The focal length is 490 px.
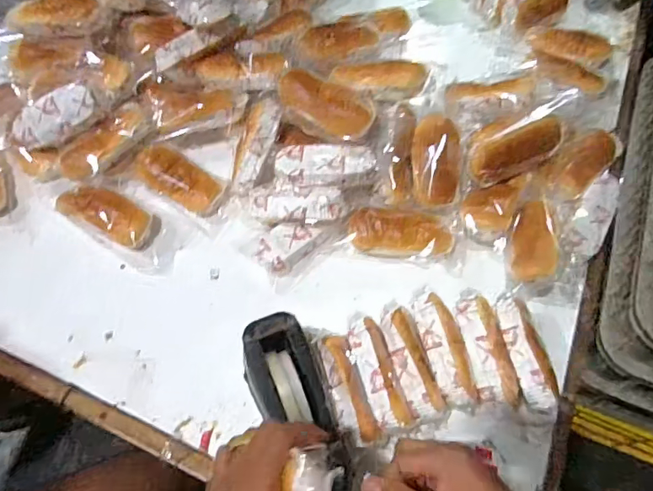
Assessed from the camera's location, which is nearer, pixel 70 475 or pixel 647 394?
pixel 70 475

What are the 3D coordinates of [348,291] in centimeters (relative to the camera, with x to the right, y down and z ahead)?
(3.0, 6.3, 68.1)

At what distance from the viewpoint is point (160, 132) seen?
760 mm

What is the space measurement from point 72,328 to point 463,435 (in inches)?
20.70

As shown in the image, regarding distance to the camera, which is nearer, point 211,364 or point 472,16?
point 211,364

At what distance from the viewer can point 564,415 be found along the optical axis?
0.604m

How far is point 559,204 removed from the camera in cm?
70.3

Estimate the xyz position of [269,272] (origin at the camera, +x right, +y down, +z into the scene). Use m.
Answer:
(-0.081, 0.037, 0.693)

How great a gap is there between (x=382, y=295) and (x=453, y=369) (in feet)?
0.470

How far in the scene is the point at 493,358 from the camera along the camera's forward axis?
23.16 inches

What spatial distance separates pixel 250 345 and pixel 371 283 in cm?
20.4

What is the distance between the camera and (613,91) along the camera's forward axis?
855mm

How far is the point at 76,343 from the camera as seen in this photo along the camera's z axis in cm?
65.3

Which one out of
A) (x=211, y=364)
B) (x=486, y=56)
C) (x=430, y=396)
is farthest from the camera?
(x=486, y=56)

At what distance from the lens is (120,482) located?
1.981ft

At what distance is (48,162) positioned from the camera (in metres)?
0.736

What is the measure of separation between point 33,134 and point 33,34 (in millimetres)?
166

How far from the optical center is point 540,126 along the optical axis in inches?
27.22

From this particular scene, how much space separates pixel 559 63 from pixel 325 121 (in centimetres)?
43.1

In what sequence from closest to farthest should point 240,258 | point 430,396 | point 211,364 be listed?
point 430,396 < point 211,364 < point 240,258

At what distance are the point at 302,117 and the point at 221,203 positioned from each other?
6.91 inches

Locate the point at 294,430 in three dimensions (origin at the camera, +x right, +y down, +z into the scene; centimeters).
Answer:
(-2.4, 13.7, 36.8)

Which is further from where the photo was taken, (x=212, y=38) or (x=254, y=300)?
(x=212, y=38)
